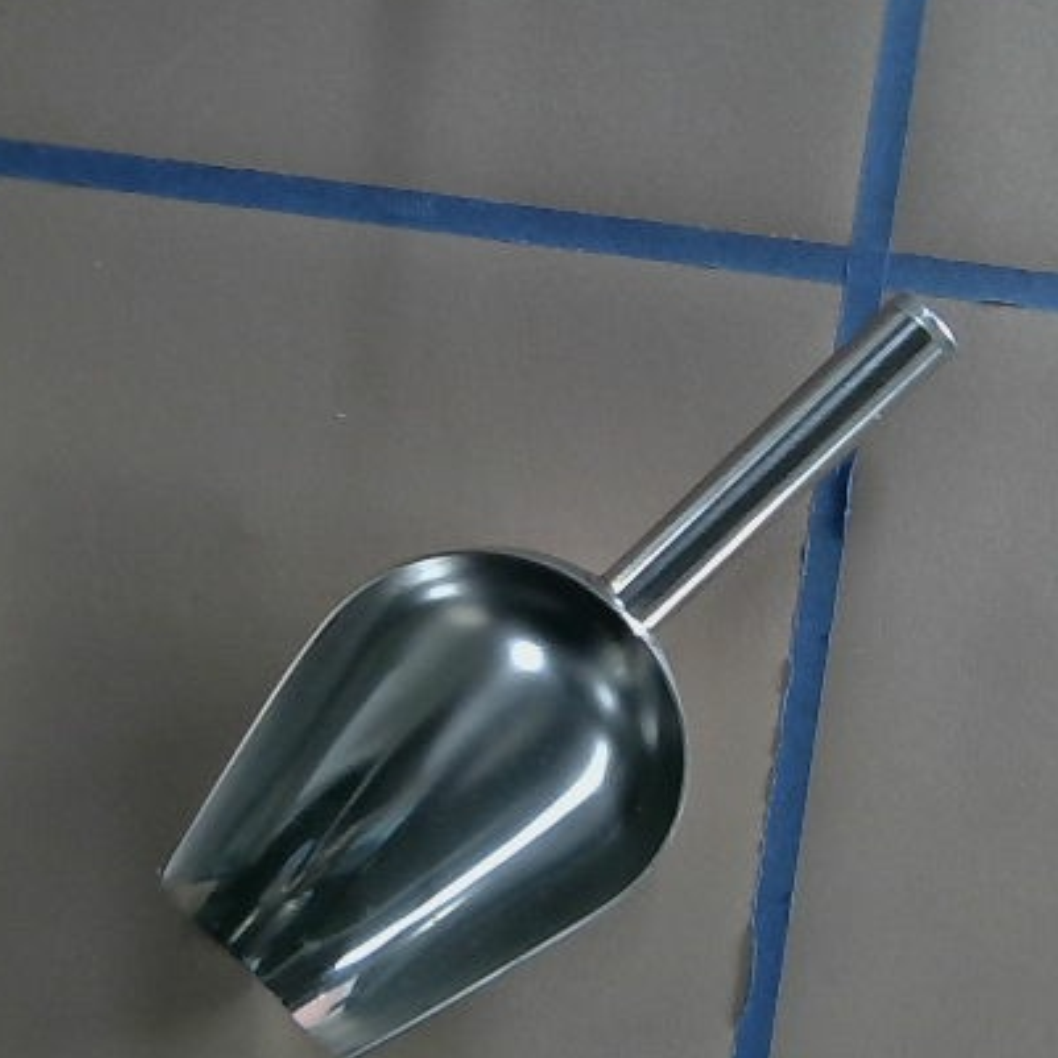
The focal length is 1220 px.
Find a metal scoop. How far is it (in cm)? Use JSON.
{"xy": [460, 774], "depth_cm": 30.2}
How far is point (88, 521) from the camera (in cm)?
33.1
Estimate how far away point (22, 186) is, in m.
0.33
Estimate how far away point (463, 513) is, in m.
0.33
